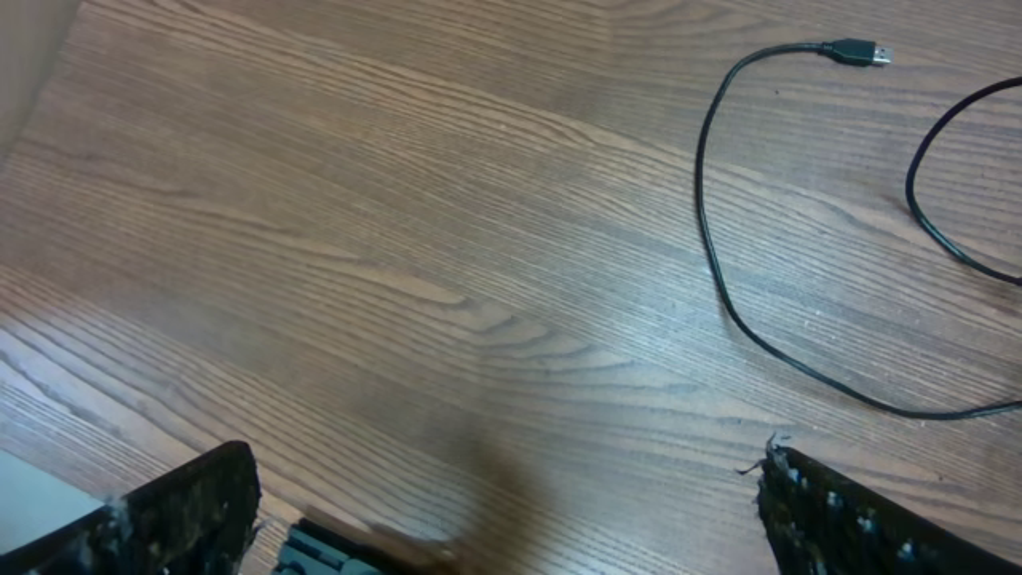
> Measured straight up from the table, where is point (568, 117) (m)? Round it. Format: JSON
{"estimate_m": 0.00}
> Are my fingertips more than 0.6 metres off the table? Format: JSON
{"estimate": false}
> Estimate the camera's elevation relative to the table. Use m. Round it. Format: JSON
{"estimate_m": 0.39}
